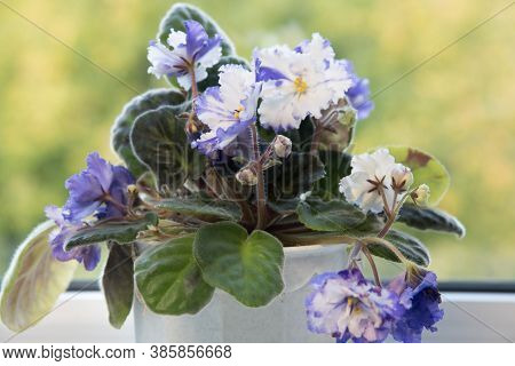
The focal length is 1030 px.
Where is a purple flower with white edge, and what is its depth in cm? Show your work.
Position in the image: (351, 308)
Edge pixels: (307, 297), (398, 317)
Apparent span = √((398 − 307)² + (317 − 297)²) = 93 px
True span ≈ 4.8 cm
Depth = focal length × true span / apparent span = 1030 × 4.8 / 93 = 53.2 cm
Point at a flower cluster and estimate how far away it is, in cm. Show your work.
Position in the image: (259, 82)
Edge pixels: (149, 71), (369, 92)
Apparent span = √((369 − 149)² + (92 − 71)²) = 221 px
True span ≈ 12.2 cm
Depth = focal length × true span / apparent span = 1030 × 12.2 / 221 = 56.9 cm
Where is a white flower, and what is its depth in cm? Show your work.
Position in the image: (298, 84)
Edge pixels: (262, 98), (342, 65)
Apparent span = √((342 − 262)² + (98 − 65)²) = 87 px
True span ≈ 4.8 cm
Depth = focal length × true span / apparent span = 1030 × 4.8 / 87 = 56.8 cm
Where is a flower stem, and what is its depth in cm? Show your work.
Position in the image: (260, 181)
Edge pixels: (254, 125), (263, 228)
Apparent span = √((263 − 254)² + (228 − 125)²) = 103 px
True span ≈ 5.9 cm
Depth = focal length × true span / apparent span = 1030 × 5.9 / 103 = 59.0 cm
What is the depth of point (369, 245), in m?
0.59
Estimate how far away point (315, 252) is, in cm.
59.5
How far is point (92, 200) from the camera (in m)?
0.61
